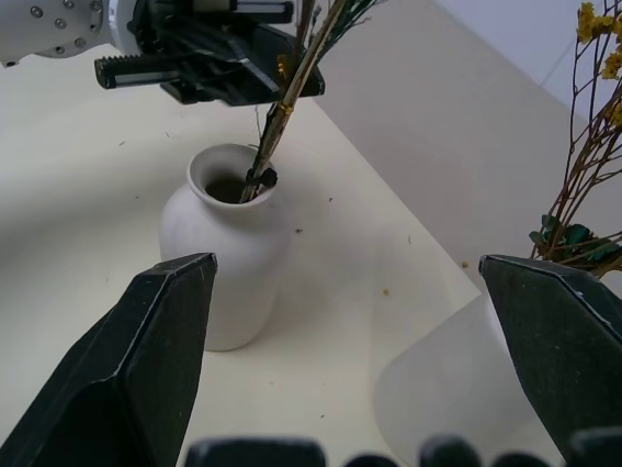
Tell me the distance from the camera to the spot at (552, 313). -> 3.0 inches
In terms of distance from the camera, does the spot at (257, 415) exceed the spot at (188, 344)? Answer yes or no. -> Yes
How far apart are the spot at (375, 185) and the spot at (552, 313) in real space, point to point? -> 15.5 inches
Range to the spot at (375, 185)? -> 18.3 inches
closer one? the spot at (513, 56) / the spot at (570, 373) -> The spot at (570, 373)
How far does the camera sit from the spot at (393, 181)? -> 18.6 inches
